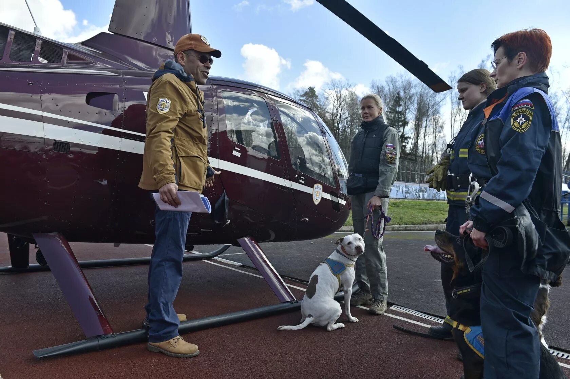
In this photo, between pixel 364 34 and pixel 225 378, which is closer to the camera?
pixel 225 378

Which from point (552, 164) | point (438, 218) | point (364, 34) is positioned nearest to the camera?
point (552, 164)

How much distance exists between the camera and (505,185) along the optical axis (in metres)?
1.81

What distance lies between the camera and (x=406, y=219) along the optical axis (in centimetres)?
1401

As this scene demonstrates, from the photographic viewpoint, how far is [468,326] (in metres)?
2.21

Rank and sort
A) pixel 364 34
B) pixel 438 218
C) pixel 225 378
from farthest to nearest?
1. pixel 438 218
2. pixel 364 34
3. pixel 225 378

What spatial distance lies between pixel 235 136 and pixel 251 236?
3.52 feet

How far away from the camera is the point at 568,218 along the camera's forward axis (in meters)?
13.3

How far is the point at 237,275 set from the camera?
5.52 metres

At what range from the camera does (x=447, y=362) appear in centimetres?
286

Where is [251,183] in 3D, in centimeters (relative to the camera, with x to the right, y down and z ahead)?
(-33, -6, 381)

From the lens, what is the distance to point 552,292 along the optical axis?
5250 mm

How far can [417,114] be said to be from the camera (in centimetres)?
5281

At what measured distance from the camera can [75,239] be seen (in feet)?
10.6

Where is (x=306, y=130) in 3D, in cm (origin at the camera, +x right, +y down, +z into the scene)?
(26, -71, 460)

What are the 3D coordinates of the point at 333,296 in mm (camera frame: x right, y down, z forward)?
(429, 957, 3402)

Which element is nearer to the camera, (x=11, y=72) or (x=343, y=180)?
(x=11, y=72)

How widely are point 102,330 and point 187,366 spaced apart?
0.72 metres

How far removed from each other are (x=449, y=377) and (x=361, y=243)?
4.32 ft

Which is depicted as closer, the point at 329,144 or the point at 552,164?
the point at 552,164

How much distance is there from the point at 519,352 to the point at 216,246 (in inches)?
272

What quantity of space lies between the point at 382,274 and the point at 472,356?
1870 millimetres

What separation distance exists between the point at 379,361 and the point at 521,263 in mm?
1435
